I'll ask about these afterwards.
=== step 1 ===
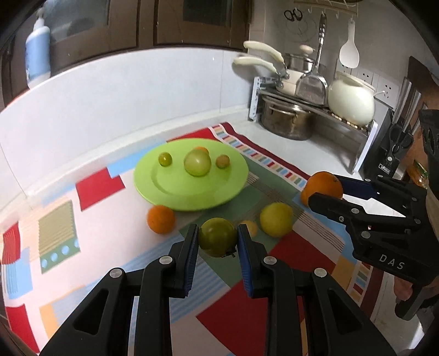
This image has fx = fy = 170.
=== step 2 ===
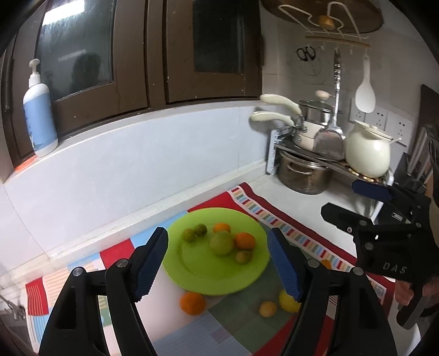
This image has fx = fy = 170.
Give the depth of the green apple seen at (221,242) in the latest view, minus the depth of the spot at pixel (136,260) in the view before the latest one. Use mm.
105 millimetres.
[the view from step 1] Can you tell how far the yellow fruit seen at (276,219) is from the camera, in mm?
Approx. 208 millimetres.
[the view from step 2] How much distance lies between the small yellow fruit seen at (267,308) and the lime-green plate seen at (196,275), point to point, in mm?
Approx. 139 millimetres.
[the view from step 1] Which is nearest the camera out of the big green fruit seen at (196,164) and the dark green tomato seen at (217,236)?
The dark green tomato.
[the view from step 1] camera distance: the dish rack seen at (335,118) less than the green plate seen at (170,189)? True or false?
False.
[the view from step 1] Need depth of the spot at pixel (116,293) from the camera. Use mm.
Approx. 49 millimetres.
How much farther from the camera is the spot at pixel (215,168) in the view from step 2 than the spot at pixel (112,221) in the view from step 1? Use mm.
219 millimetres.
